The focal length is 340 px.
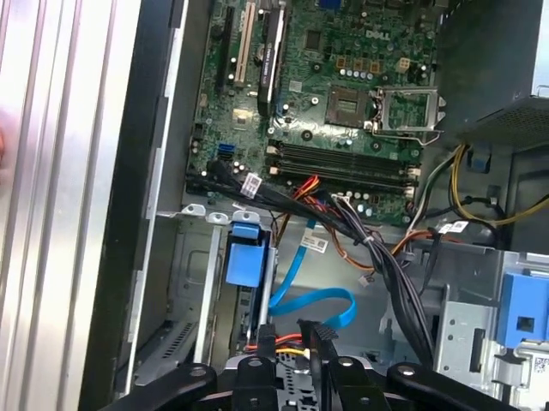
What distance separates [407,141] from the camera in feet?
1.18

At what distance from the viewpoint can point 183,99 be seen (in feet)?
1.00

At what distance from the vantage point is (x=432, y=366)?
237 millimetres

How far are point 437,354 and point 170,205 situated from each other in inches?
9.36

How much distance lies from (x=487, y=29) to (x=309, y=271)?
0.28 m

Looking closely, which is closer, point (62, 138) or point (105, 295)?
point (105, 295)

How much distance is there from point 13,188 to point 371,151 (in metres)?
0.40

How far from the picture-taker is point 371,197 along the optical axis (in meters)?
0.36

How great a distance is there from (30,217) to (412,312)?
40.1cm

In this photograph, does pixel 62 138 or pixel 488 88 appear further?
pixel 62 138

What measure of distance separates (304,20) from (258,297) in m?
0.30

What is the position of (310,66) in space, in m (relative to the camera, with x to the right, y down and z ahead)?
(0.042, -0.155, 0.367)

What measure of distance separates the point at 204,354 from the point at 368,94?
0.987ft

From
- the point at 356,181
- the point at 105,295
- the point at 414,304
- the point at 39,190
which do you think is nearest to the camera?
the point at 105,295

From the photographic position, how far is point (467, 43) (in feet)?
1.04

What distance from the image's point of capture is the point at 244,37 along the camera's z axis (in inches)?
13.86

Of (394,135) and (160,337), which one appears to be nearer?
(160,337)

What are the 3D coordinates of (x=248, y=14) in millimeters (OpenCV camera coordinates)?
(-25, -205, 354)

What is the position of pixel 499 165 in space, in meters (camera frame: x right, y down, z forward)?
(0.254, -0.049, 0.377)

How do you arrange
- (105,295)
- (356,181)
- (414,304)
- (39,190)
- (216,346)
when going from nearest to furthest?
(105,295), (216,346), (414,304), (356,181), (39,190)

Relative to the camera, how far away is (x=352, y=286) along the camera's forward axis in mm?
377

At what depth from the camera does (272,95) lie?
0.30 metres

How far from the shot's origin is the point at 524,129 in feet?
0.95
